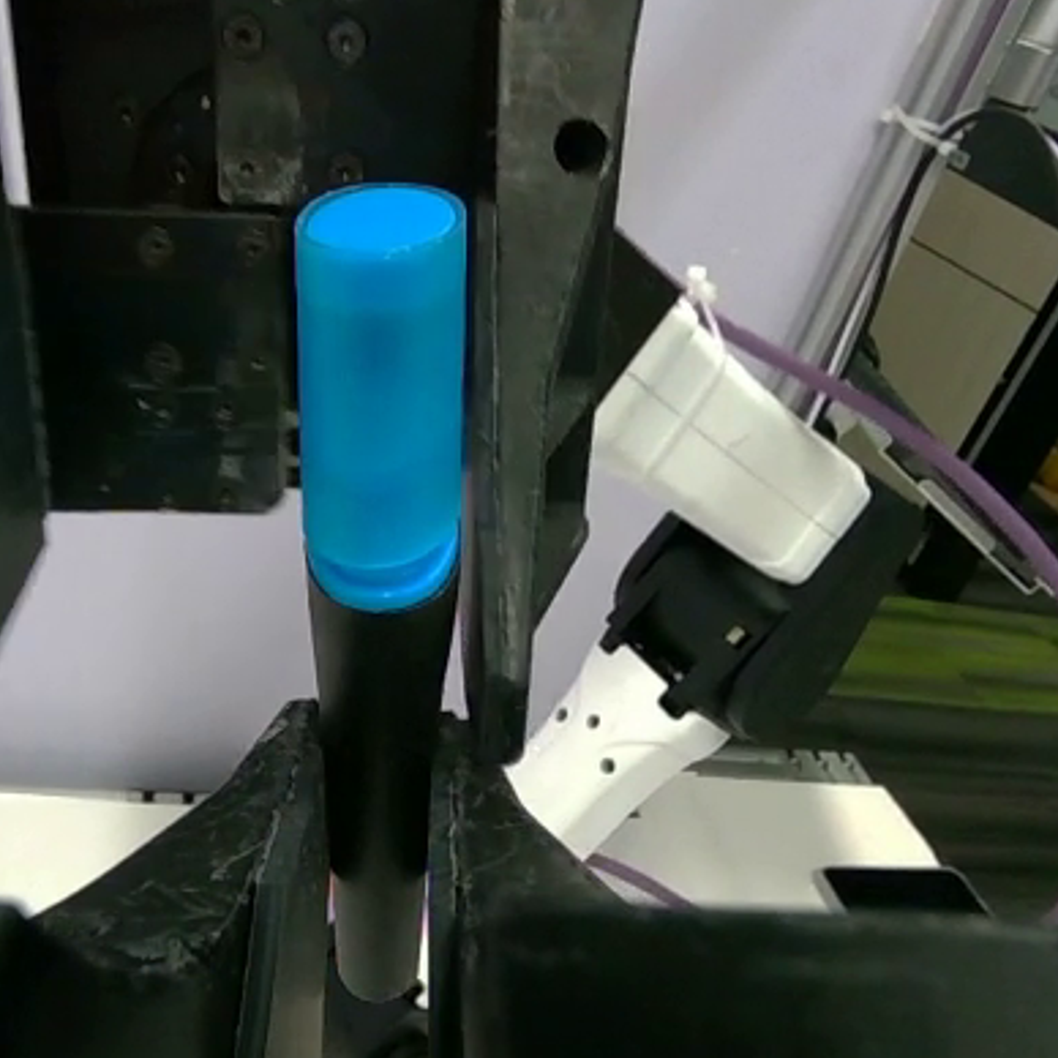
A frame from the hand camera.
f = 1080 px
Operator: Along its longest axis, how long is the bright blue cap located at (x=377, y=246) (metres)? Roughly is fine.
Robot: 0.04 m.
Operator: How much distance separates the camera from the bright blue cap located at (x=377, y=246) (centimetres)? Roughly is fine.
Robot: 9 cm.
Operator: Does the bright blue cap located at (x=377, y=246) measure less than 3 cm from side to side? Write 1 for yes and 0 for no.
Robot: 1
